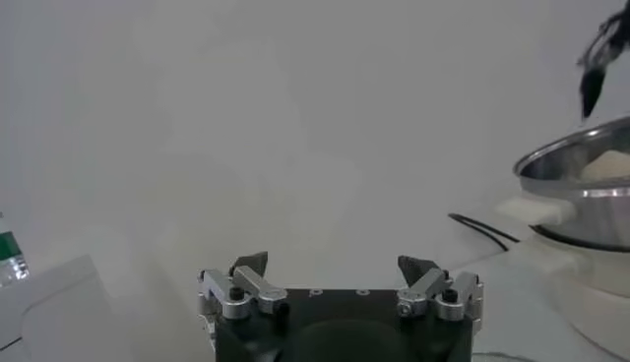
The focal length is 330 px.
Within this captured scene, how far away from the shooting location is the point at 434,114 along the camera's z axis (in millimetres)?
627

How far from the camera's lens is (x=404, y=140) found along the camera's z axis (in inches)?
24.96

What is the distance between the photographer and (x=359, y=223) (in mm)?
659

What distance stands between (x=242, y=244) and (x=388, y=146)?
349mm

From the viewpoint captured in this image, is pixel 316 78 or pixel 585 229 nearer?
pixel 585 229

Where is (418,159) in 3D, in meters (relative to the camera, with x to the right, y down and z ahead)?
(0.205, -0.052, 0.641)

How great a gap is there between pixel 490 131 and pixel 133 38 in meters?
0.696

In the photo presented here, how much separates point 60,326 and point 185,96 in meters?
0.452

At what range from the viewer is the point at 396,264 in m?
0.676

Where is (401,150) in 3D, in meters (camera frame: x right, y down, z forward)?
(0.169, -0.069, 0.637)

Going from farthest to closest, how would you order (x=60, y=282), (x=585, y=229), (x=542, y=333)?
(x=60, y=282), (x=542, y=333), (x=585, y=229)

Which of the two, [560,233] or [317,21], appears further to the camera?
[317,21]

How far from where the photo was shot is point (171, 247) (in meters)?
0.645

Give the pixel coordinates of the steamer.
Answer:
(566,177)

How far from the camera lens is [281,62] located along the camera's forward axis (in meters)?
0.606

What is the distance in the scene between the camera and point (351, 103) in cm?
62.1

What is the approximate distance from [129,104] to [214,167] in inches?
7.55

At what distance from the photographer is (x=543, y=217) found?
35.3 centimetres
